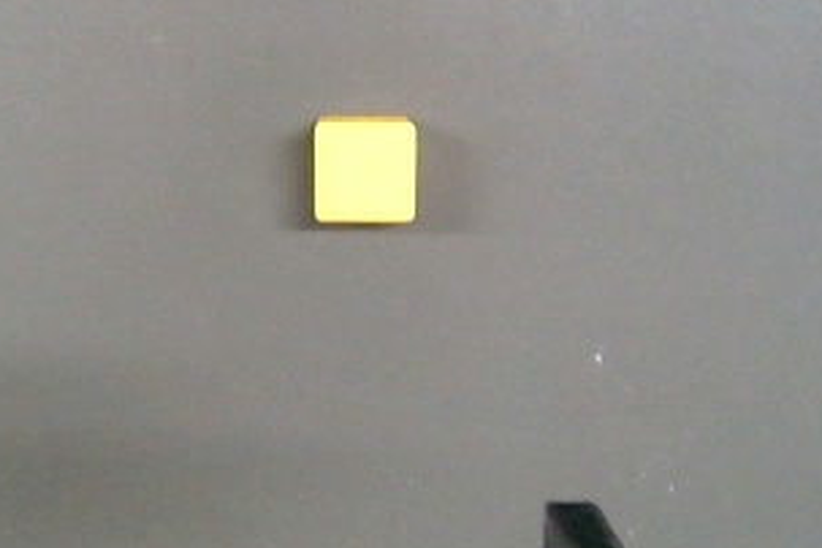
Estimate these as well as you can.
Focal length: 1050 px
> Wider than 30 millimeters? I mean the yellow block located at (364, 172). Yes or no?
yes
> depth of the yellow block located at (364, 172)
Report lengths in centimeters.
52.1 centimeters
